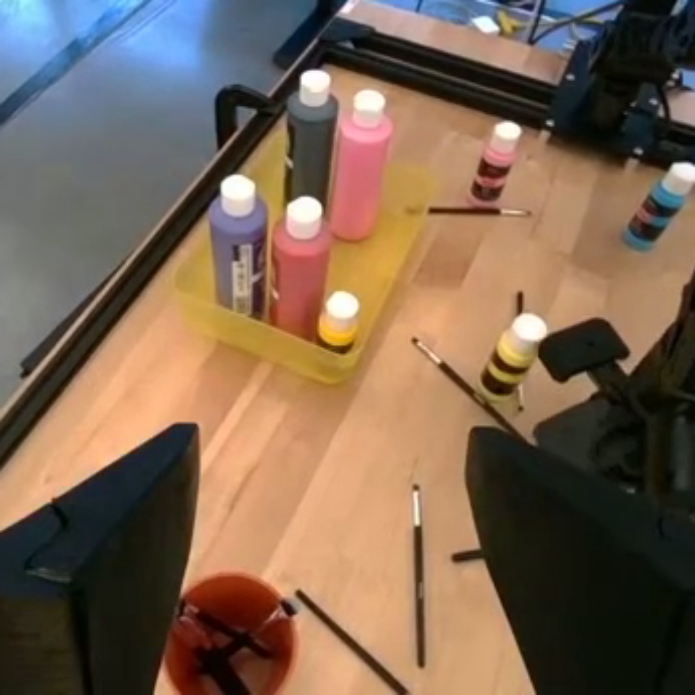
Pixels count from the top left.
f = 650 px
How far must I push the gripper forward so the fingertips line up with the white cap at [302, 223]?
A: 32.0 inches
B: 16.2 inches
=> B: 16.2 inches
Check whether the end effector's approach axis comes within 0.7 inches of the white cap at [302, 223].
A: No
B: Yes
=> A: No
